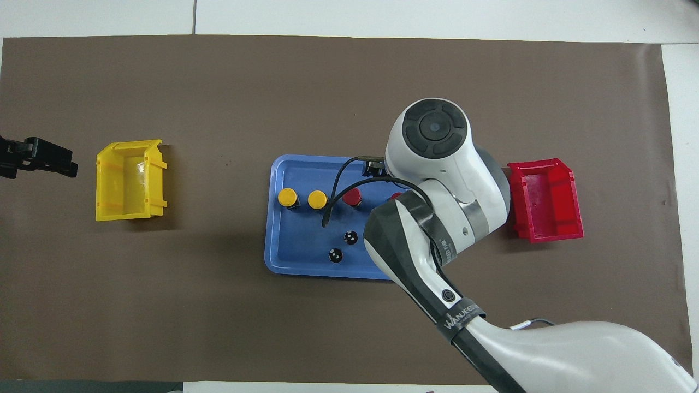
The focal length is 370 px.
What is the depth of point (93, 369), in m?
0.809
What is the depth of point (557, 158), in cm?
86.8
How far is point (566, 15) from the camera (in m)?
0.913
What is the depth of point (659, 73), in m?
0.886
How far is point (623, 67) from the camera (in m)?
0.886
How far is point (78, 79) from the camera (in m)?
0.888
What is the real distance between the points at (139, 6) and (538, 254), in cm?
111.8
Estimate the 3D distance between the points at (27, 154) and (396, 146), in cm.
44.6
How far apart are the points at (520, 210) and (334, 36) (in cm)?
59.3
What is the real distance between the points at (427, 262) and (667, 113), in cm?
85.1
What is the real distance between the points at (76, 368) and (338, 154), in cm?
74.2
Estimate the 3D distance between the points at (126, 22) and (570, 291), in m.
1.225
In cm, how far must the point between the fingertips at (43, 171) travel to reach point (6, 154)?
10.7
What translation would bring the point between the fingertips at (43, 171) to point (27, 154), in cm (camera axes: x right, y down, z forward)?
6.3, -1.5, -10.1
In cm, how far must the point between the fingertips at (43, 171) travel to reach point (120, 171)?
29.6
